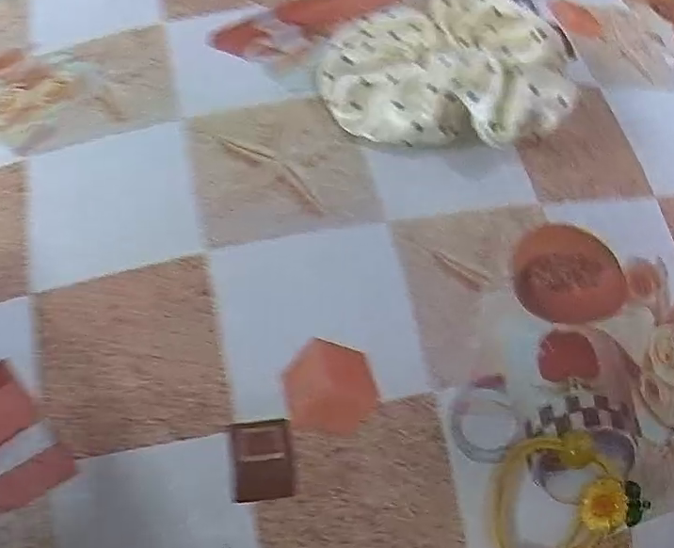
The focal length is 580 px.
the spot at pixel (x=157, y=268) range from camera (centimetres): 20
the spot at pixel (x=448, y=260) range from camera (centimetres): 21
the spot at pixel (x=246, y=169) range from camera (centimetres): 22
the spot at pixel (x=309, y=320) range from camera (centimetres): 20
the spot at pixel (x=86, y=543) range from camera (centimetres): 16
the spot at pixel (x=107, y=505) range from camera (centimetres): 17
